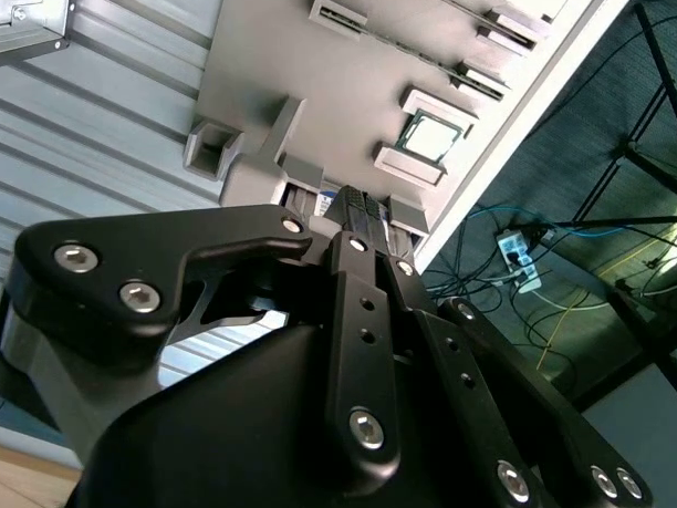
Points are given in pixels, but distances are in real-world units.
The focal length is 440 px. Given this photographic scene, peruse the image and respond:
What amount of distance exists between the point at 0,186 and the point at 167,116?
18.3 centimetres

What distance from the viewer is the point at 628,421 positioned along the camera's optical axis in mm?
1581

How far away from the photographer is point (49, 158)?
0.372 m

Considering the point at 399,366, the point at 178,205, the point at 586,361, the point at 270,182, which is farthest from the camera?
the point at 586,361

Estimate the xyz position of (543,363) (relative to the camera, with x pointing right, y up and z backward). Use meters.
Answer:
(0.780, -0.416, -1.672)

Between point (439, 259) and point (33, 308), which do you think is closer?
point (33, 308)

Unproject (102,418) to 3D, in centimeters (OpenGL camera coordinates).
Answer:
(-3.4, -2.4, -6.2)

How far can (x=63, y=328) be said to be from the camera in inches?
2.59

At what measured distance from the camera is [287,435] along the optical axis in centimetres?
6.5

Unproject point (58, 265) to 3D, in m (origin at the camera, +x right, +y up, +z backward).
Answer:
(-0.043, -0.002, -0.066)

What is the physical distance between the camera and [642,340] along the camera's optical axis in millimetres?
1263

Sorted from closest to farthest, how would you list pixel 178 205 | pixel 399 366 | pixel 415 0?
pixel 399 366, pixel 415 0, pixel 178 205

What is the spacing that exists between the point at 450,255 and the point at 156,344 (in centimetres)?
139.8

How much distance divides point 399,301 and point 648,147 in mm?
1384

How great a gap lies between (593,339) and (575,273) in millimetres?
392

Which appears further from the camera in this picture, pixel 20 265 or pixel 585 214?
pixel 585 214

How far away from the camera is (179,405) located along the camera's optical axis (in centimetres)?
6.1

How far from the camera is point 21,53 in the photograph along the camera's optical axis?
10.71 inches

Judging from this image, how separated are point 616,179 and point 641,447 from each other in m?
0.950

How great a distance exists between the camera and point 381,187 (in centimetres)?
36.7

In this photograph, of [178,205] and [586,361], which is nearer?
[178,205]

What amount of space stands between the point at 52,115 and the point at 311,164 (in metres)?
0.217

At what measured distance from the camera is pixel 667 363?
1.172m
